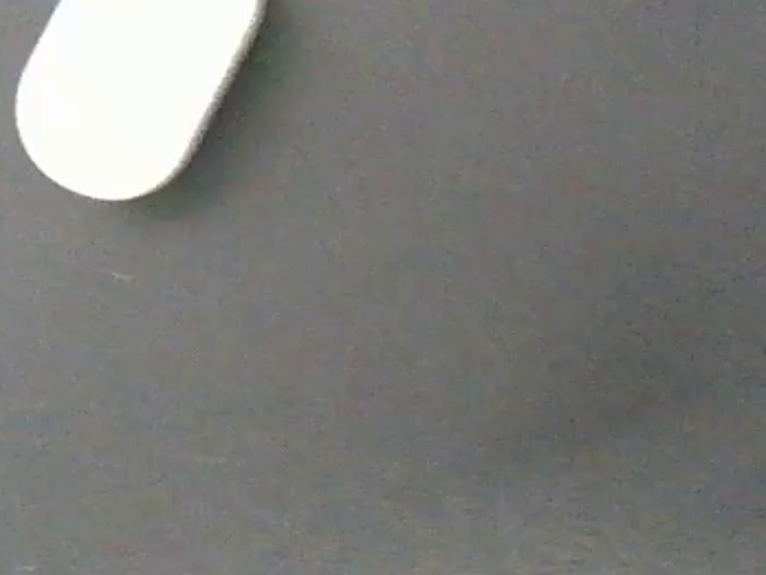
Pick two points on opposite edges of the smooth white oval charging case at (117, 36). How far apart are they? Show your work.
True size ≈ 4.1 cm
Edges: (58, 5), (224, 92)
Apparent size = √((224 − 58)² + (92 − 5)²) = 187 px
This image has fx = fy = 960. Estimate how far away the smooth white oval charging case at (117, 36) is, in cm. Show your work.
Depth = focal length × true size ÷ apparent size = 960 × 4.1 ÷ 187 = 21.0 cm
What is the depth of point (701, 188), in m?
0.175
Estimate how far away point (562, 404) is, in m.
0.175
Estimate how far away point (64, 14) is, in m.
0.202
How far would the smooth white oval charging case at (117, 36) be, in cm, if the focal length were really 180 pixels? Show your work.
Depth = focal length × true size ÷ apparent size = 180 × 4.1 ÷ 187 = 3.9 cm
